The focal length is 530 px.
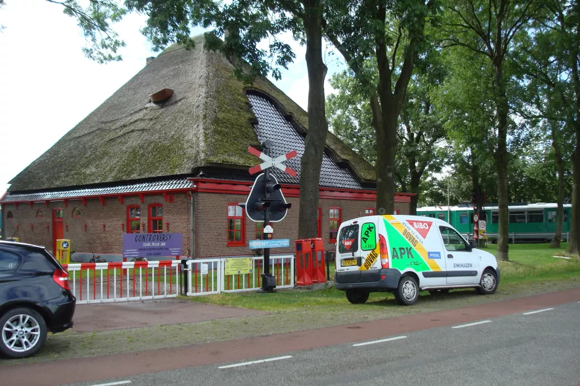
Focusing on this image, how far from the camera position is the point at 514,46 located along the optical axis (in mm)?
26328

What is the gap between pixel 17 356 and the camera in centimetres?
712

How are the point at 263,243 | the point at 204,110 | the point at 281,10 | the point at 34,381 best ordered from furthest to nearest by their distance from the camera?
the point at 204,110 > the point at 281,10 > the point at 263,243 > the point at 34,381

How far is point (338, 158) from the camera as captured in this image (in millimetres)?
29312

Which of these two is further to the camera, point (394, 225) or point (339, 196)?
point (339, 196)

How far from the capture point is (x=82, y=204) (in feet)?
89.2

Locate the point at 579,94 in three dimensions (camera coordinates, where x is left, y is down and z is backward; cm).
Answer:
(-1368, -467, -2519)

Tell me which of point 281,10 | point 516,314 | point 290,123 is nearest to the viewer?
point 516,314

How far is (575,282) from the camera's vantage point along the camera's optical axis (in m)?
16.9

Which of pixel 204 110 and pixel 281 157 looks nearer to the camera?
pixel 281 157

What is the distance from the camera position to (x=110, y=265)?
1266 centimetres

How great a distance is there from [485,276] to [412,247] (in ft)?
9.74

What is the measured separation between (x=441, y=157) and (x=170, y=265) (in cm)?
2818

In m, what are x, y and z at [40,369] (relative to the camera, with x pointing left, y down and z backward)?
(3.13, 2.21, -6.69)

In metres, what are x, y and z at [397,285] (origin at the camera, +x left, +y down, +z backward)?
(-2.36, 2.04, -11.74)

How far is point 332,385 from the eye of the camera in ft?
18.8

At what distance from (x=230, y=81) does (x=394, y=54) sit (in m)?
12.4

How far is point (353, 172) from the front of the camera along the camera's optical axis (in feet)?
96.6

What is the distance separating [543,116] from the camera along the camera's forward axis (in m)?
23.2

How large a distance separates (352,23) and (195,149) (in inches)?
384

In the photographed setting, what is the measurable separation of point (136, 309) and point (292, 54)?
9837 mm

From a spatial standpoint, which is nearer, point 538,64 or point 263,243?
point 263,243

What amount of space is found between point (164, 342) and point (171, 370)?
1925mm
